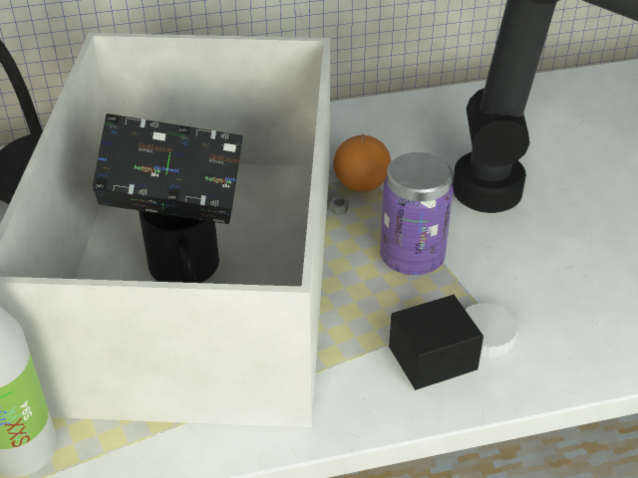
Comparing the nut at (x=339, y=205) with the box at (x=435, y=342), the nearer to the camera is the box.
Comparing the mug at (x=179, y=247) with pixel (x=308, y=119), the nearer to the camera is the mug at (x=179, y=247).
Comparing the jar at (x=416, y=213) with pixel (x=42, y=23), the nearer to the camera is the jar at (x=416, y=213).
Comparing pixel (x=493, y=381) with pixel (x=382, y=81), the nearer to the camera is pixel (x=493, y=381).
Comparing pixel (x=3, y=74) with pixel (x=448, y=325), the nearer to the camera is pixel (x=448, y=325).
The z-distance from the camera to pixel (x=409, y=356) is 844 mm.
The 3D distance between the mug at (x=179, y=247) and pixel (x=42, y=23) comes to 471 mm.
